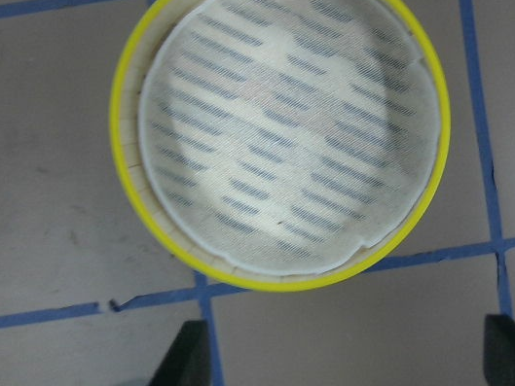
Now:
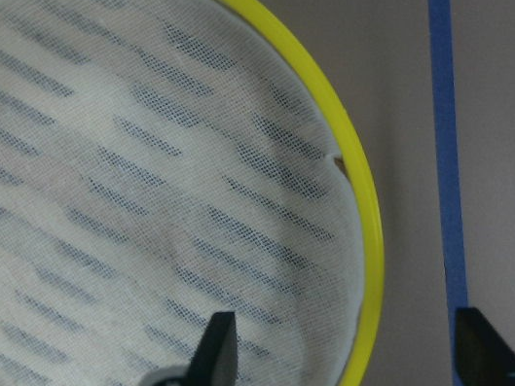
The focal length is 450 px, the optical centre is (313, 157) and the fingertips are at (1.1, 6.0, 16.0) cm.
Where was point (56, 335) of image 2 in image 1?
[262, 183]
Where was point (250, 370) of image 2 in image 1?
[372, 193]
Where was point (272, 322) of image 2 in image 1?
[383, 164]
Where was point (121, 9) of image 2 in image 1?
out of view
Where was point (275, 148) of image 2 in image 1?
[378, 64]
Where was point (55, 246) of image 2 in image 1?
[258, 131]
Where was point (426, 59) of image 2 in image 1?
[457, 8]
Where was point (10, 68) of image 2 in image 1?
[226, 32]
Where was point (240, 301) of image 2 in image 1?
[364, 154]
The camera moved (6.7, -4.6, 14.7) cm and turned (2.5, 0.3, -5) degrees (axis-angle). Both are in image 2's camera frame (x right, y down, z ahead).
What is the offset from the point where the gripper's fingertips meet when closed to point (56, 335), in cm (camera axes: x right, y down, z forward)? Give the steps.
In image 1: (262, 183)
Lens distortion: small
With the camera's turn undone = (262, 183) rotated by (-2.5, -0.3, 5) degrees = (257, 198)
Shift in x = 257 - 56 = 201 px
Pixels from centre = 257 - 313 = -56 px
Depth = (focal length * move right - pixels from centre * move ahead) / shift = (450 * 6.7 - (-56) * 14.7) / 201 = (3015 - (-823.2)) / 201 = 3838.2 / 201 = 19.1 cm
Right of the camera = (x - centre x) * depth / focal length = (56 - 313) * 19.1 / 450 = -10.9 cm
Down from the camera = (y - centre y) * depth / focal length = (335 - 157) * 19.1 / 450 = 7.6 cm
Offset = (right, down, depth) - fingertips = (-10.9, 7.6, 19.1) - (1.1, 6.0, 16.0) = (-12.0, 1.6, 3.1) cm
Is that point where the fingertips would close? no
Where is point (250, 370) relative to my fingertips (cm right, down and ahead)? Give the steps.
In image 1: (372, 193)
Lens distortion: small
With the camera's turn undone = (372, 193) rotated by (-2.5, -0.3, 5) degrees = (366, 218)
Shift in y = 218 - 370 = -152 px
Pixels from centre = 218 - 157 = 61 px
Depth = (focal length * move down - pixels from centre * move ahead) / shift = (450 * (-4.6) - 61 * 14.7) / (-152) = (-2070 - 896.7) / (-152) = -2966.7 / (-152) = 19.5 cm
Right of the camera = (x - centre x) * depth / focal length = (250 - 313) * 19.5 / 450 = -2.7 cm
Down from the camera = (y - centre y) * depth / focal length = (370 - 157) * 19.5 / 450 = 9.2 cm
Offset = (right, down, depth) - fingertips = (-2.7, 9.2, 19.5) - (1.1, 6.0, 16.0) = (-3.8, 3.2, 3.5) cm
Is that point where the fingertips would close? no
